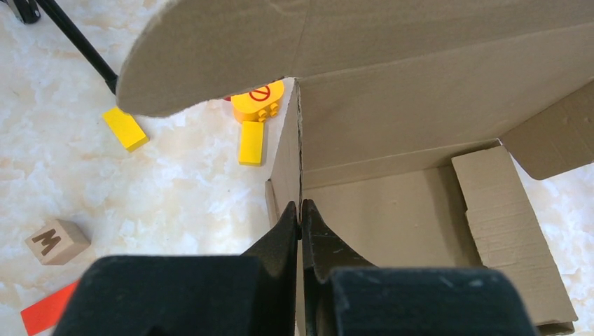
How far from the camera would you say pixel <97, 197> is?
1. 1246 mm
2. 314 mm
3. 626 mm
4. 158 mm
2
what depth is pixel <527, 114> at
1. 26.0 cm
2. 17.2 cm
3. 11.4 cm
1
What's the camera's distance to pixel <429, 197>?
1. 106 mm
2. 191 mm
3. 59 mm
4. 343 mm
4
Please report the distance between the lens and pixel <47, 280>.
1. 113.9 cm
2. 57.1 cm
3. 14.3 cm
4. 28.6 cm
4
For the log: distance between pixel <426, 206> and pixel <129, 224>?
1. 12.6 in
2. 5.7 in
1
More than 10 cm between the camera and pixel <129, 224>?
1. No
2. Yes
2
